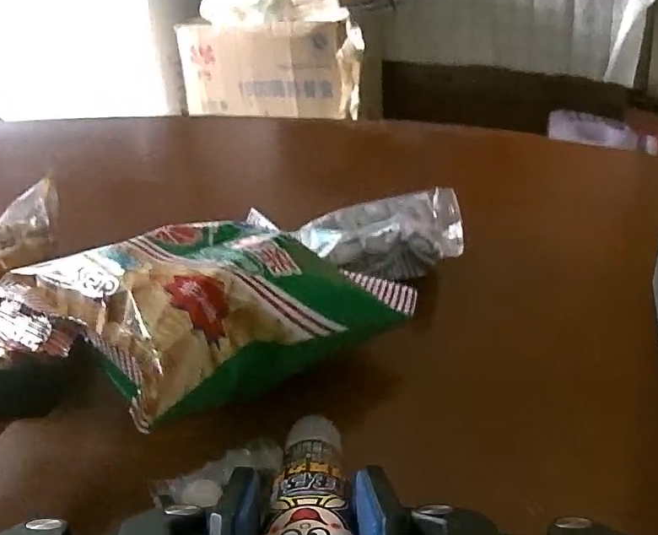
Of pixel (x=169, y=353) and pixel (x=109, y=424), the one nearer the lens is pixel (x=169, y=353).
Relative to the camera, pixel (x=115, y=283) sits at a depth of 21.8 cm.
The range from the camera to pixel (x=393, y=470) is 23.0 cm.
